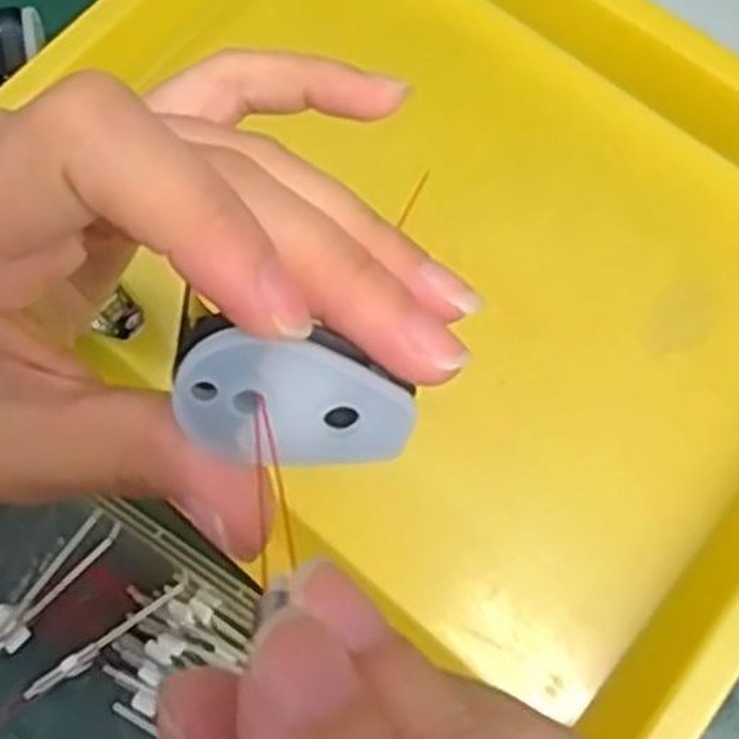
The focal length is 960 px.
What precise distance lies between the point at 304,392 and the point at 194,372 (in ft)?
0.053

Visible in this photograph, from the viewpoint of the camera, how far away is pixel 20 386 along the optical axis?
0.522 ft

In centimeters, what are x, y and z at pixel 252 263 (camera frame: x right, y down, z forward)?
(-1.6, -1.5, 12.8)

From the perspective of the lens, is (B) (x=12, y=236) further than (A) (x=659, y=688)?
No

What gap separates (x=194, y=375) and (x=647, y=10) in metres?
0.307

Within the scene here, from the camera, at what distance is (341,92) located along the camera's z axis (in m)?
0.178

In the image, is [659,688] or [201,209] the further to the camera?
[659,688]

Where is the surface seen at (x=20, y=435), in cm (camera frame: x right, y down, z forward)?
(-5.7, 1.0, 15.8)

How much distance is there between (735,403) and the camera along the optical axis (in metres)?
0.356

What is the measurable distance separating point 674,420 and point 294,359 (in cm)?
25.3

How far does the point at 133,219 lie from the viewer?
0.124 metres

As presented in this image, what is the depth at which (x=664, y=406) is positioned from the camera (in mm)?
360

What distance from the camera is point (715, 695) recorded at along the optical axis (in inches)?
12.00

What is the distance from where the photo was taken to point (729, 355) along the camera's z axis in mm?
361

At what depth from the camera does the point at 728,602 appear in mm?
312

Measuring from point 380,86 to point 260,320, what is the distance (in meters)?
0.068

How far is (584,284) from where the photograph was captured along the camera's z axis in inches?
14.69

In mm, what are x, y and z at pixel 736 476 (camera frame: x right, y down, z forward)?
(130, 36, 347)

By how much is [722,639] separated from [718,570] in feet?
0.079
